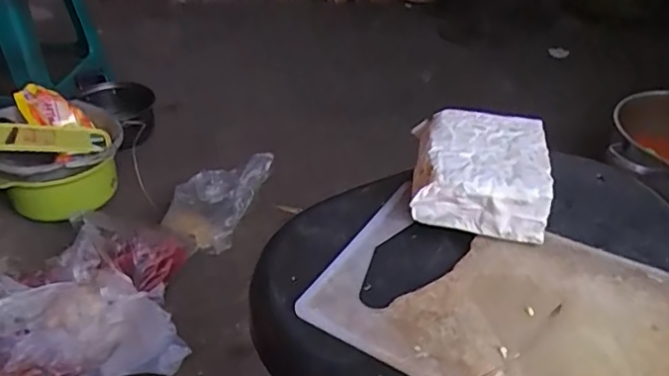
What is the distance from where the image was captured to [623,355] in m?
0.296

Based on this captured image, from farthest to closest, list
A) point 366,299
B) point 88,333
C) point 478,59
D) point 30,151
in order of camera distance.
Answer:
point 478,59, point 30,151, point 88,333, point 366,299

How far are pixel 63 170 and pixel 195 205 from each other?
220mm

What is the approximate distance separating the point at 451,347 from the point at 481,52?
143.9cm

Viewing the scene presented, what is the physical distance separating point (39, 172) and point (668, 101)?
3.621 ft

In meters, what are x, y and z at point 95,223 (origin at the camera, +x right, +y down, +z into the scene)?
(-0.387, 0.057, 0.968)

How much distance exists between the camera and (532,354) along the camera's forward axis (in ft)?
0.974

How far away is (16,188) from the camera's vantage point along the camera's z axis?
96.8 cm

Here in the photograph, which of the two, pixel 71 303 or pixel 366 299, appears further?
pixel 71 303

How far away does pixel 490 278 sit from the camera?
34.0 centimetres

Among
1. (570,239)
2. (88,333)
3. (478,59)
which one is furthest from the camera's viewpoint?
(478,59)

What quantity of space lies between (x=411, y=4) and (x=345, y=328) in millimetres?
1853

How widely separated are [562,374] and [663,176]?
79.8 centimetres

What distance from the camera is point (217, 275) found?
3.290ft

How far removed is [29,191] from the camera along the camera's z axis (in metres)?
0.980

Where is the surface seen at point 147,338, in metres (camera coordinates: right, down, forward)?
(-0.249, 0.201, 0.797)

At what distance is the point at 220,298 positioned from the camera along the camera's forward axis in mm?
975

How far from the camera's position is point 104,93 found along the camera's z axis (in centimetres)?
128.5

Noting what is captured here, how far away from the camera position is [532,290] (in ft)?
1.088

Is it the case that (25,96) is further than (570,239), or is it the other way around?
(25,96)

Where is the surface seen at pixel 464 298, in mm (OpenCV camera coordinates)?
(71, 61, 328)

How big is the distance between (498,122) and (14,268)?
80.8cm

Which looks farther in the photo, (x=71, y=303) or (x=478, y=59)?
(x=478, y=59)
